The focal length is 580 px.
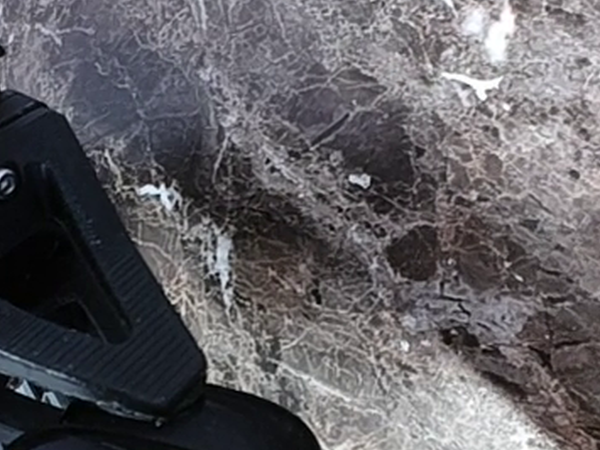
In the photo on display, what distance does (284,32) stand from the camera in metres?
0.20

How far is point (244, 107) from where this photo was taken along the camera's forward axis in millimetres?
210

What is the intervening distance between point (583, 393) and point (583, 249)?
0.04 m

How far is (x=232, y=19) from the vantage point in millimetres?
216

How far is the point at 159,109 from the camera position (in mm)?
243

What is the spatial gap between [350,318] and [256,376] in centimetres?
4.6

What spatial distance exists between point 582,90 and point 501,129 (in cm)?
2.5

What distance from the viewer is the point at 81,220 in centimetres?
11.7

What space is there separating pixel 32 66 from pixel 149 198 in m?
0.16

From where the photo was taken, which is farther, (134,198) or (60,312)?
(134,198)

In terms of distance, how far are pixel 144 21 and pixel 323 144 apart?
0.405 ft

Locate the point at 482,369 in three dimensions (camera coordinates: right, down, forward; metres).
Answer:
(0.050, 0.038, 0.149)

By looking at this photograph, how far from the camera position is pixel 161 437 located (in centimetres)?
9.4

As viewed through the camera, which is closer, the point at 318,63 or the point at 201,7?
the point at 318,63

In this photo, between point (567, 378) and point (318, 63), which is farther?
point (318, 63)

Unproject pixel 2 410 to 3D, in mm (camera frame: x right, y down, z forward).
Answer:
(-68, 42, 116)

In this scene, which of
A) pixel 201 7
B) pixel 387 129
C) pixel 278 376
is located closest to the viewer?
pixel 387 129

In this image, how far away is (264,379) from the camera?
0.650 feet

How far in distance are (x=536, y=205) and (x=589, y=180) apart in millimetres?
16

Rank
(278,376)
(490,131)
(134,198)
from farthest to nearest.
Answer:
(134,198), (278,376), (490,131)

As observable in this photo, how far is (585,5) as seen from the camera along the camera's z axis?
0.13m

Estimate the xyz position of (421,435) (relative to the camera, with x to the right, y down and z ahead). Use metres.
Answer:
(0.037, 0.060, 0.159)

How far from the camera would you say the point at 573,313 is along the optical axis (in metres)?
0.14
